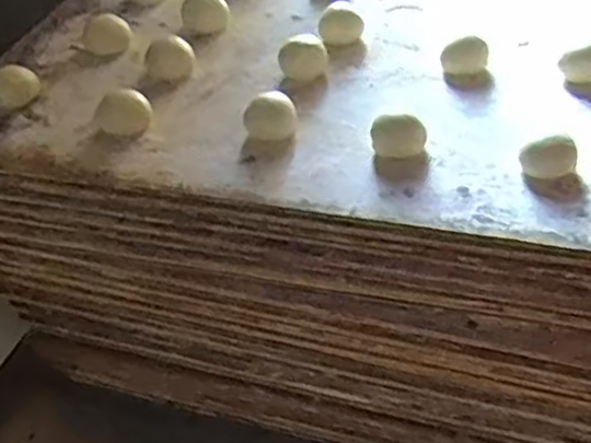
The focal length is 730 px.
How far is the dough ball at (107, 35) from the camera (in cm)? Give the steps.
Endpoints: (82, 35), (132, 35)
Actual size ≈ 3.7 cm
Size in the image = 132 − 82 = 50 px
Distance from the camera = focal length × actual size ÷ size in the image = 730 × 3.7 ÷ 50 = 54.0 cm
